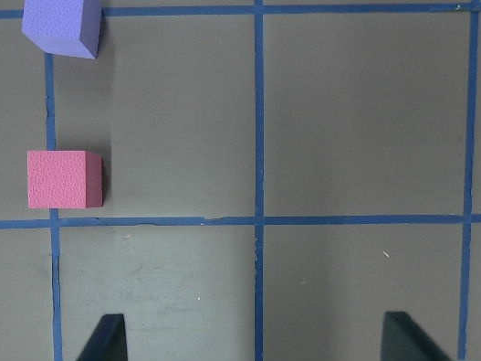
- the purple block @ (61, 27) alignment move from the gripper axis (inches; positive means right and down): (-7.0, -6.6)
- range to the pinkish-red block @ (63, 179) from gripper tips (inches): 13.4
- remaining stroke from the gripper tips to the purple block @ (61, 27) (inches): 11.8
